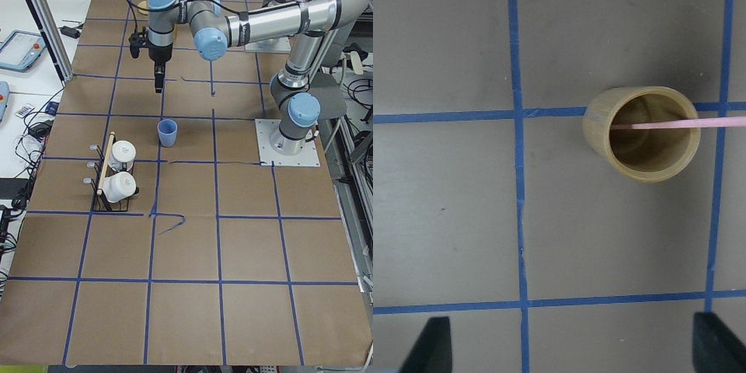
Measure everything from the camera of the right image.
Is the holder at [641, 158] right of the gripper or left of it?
Right

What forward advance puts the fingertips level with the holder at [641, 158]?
~264 millimeters

